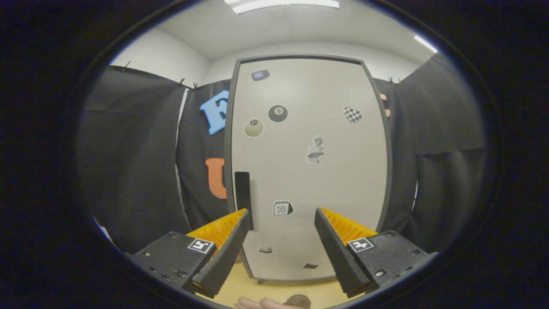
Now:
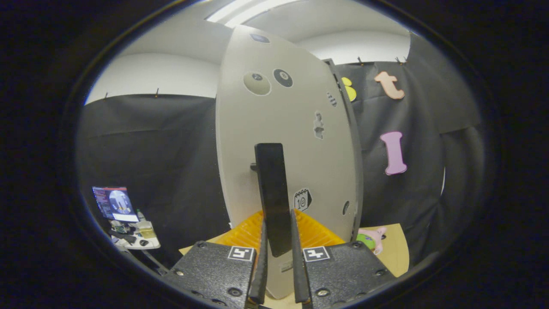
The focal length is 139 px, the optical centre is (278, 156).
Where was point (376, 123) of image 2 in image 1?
hidden
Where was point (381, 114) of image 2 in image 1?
hidden
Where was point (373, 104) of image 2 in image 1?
hidden
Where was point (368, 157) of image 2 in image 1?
hidden
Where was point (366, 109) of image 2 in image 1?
hidden
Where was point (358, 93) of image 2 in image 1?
hidden
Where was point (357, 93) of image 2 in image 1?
hidden
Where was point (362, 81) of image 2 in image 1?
hidden
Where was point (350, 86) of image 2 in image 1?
hidden
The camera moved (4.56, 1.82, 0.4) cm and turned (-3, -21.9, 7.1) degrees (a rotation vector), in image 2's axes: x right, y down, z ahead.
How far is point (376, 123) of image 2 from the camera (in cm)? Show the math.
Same point in image 1: hidden, so can't triangulate
Estimated depth ≈ 69.1 cm
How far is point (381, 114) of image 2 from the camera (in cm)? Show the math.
Same point in image 1: hidden, so can't triangulate
Estimated depth ≈ 65.6 cm
